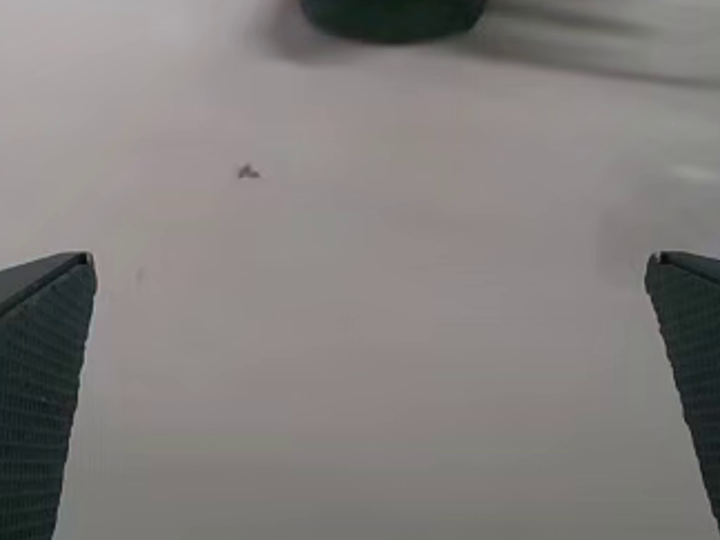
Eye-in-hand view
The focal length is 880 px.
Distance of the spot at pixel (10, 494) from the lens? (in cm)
The spot at pixel (10, 494) sits about 7.4 centimeters away.
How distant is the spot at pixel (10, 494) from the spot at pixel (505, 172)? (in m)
Roughly 0.198 meters in a straight line.
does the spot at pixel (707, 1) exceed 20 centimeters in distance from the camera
yes
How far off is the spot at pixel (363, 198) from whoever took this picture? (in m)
Estimated at 0.243 meters.
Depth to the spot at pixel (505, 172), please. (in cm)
Somewhere near 25.3 centimeters.
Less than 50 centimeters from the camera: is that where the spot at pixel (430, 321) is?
yes
